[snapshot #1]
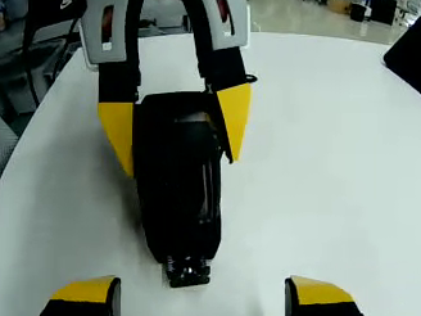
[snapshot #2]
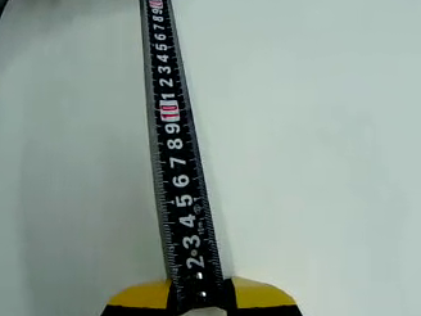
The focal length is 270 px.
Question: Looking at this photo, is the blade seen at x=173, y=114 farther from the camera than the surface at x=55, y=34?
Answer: No

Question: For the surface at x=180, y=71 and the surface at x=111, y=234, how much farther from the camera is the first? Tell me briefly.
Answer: by 2.4 cm

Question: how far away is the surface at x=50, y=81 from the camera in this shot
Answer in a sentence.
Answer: That's 16.8 cm.

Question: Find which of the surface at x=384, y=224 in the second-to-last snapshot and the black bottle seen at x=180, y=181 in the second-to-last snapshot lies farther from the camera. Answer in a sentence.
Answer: The more distant is the surface at x=384, y=224 in the second-to-last snapshot.

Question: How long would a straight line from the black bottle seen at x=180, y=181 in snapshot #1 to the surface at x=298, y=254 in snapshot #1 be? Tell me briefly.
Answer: About 10.0 cm apart.

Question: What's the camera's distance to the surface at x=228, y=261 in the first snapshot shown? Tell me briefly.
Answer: Roughly 16.6 cm from the viewpoint.

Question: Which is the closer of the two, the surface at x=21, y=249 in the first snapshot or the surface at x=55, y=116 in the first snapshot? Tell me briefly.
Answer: Closer: the surface at x=21, y=249 in the first snapshot

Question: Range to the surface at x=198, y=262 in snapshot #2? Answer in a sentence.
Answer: The camera is 11.8 cm from the surface at x=198, y=262 in snapshot #2.

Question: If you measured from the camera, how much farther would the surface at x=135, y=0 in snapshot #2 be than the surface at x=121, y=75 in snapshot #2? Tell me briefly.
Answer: Something like 2.6 cm.

